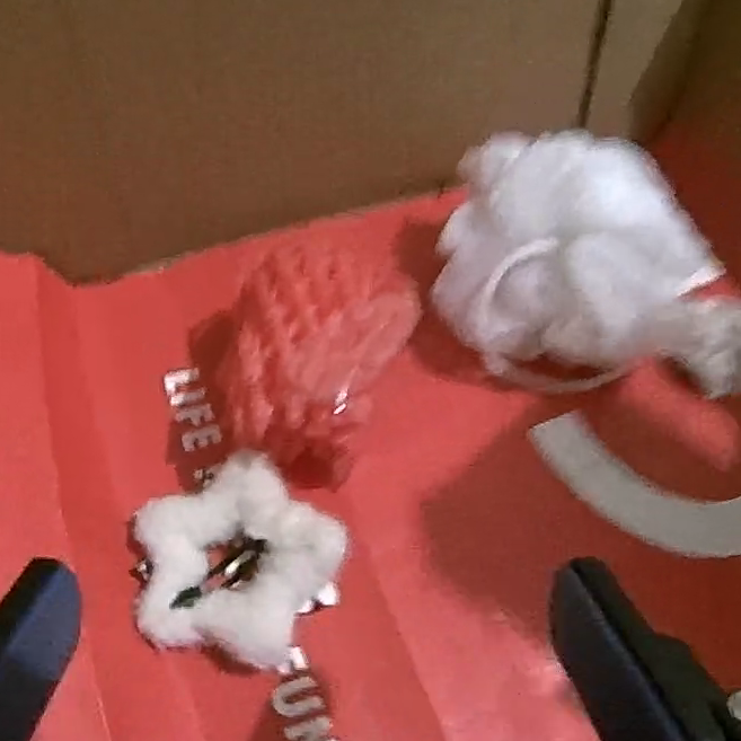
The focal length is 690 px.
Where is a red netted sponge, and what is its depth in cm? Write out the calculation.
Location: (320, 318)
Opposite edges: (262, 451), (352, 255)
Size in the image = √((352 - 262)² + (451 - 255)²) = 216 px
Actual size ≈ 6.4 cm
Distance from the camera = focal length × actual size / size in the image = 690 × 6.4 / 216 = 20.4 cm
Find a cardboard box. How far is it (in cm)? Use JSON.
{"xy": [132, 99], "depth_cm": 21.3}
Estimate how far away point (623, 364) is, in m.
0.22
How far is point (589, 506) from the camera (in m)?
0.21
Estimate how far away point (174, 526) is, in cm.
19.4
